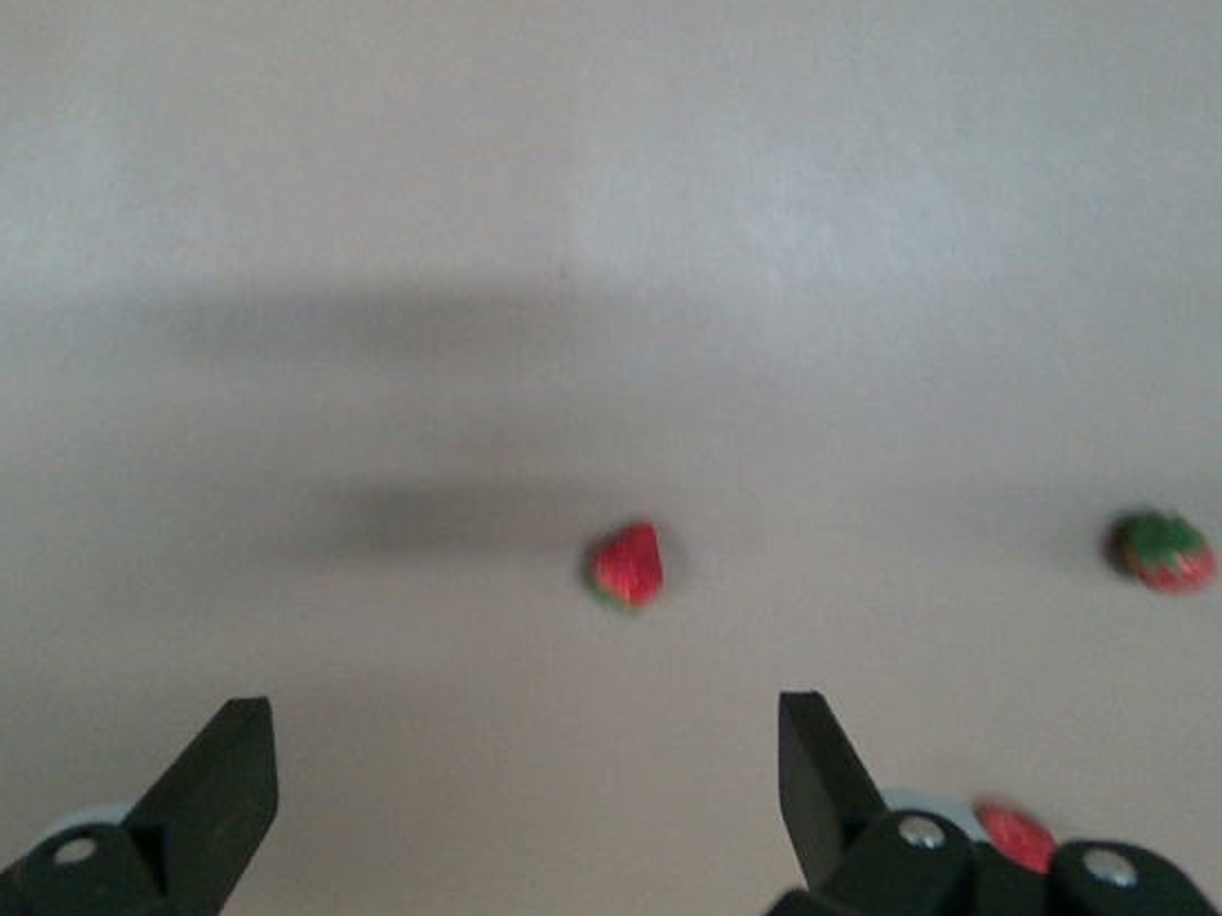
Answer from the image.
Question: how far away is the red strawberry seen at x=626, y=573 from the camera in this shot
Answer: Roughly 35.7 cm.

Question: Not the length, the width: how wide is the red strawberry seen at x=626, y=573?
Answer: Roughly 2.9 cm.

